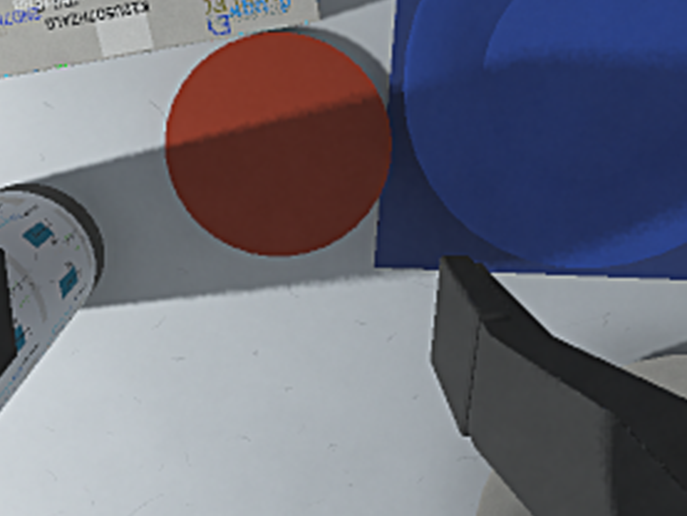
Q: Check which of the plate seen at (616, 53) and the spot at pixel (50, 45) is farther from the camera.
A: The plate seen at (616, 53).
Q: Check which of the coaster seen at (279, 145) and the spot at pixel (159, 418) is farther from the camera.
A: The spot at pixel (159, 418).
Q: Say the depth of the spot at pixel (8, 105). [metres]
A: 0.262 metres.
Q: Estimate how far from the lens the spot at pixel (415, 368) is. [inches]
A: 12.7 inches.
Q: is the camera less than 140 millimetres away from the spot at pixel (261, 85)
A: Nope.
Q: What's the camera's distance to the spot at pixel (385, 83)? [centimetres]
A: 27.2 centimetres.
